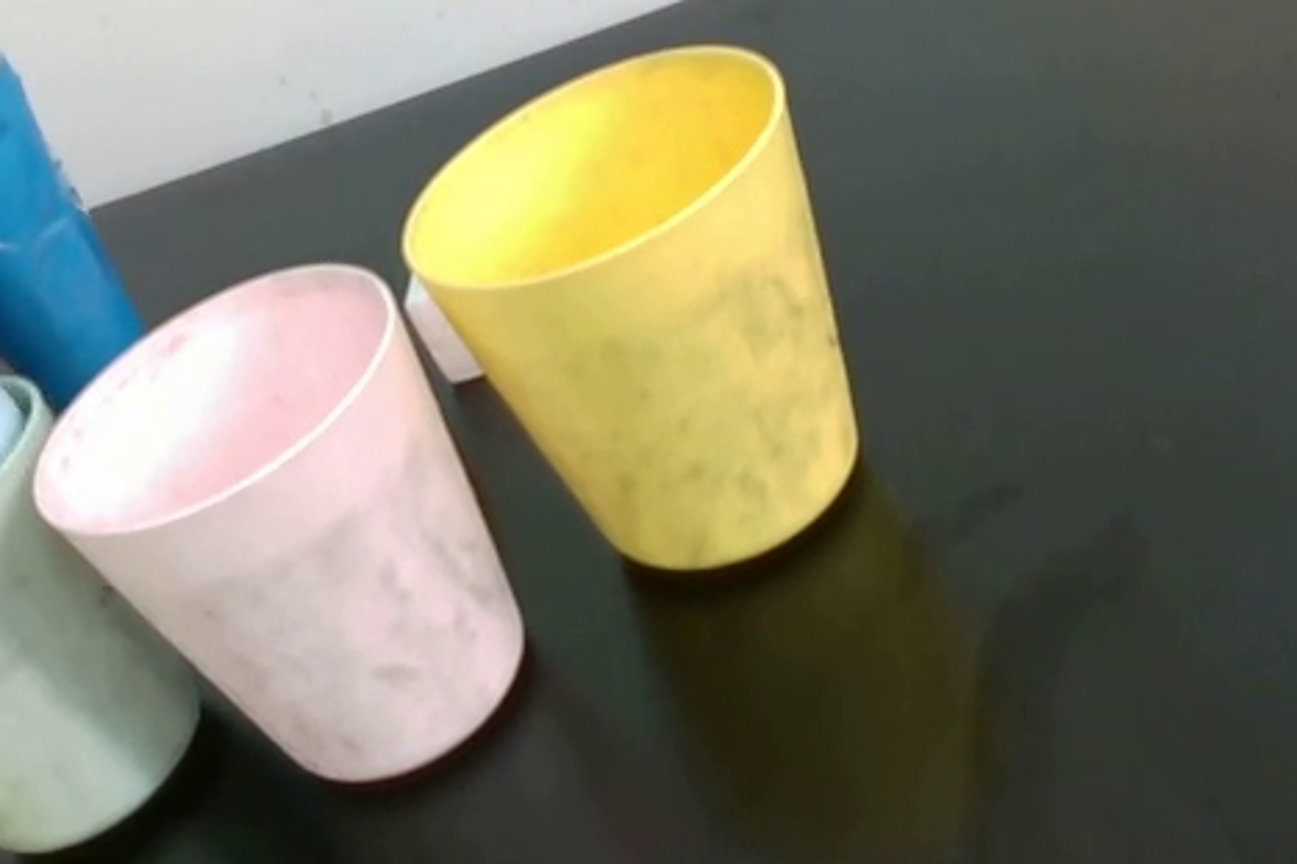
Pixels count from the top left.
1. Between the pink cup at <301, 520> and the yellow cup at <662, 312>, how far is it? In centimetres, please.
The distance is about 7.1 cm.
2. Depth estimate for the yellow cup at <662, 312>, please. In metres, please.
Looks like 0.285 m.
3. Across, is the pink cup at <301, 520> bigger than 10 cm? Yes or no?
No
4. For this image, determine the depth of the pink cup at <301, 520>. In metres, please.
About 0.279 m.
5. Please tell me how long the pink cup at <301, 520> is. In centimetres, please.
I make the pink cup at <301, 520> about 10.2 cm.
